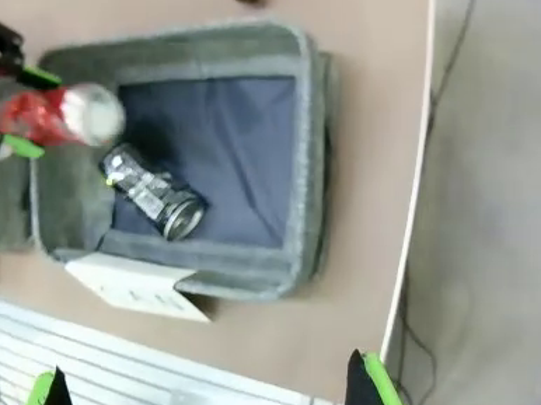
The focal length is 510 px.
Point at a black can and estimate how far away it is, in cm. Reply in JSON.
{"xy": [167, 201], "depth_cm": 50.9}
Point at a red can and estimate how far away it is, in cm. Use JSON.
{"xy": [86, 114], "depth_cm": 38.8}
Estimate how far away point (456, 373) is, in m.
1.157
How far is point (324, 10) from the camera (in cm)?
45.7
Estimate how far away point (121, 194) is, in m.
0.522
